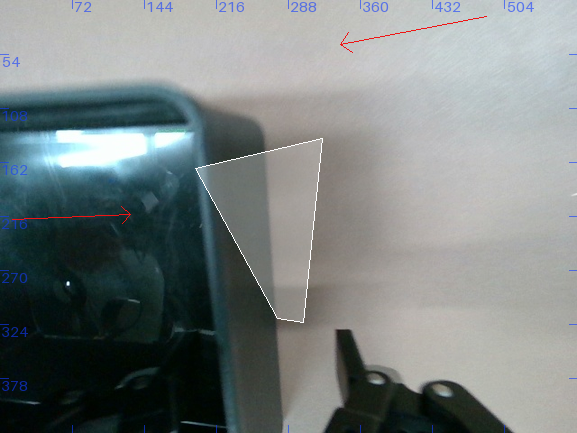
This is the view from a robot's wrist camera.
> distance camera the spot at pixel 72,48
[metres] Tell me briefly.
Estimated at 0.197 metres.
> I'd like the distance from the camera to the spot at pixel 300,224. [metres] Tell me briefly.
Looks like 0.199 metres.
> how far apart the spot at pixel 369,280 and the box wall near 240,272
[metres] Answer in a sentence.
My estimate is 0.100 metres.
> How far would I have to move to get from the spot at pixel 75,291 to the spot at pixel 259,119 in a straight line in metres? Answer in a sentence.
My estimate is 0.152 metres.
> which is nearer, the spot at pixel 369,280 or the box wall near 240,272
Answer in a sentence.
The nearer one is the box wall near 240,272.
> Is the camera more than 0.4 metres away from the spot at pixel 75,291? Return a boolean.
False
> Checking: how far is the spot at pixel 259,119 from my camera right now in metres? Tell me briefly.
About 0.187 metres.
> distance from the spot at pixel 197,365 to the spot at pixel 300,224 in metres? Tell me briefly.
About 0.090 metres apart.
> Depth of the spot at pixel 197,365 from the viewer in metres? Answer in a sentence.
It's roughly 0.146 metres from the lens.
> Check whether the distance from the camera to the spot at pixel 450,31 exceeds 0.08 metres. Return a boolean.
True
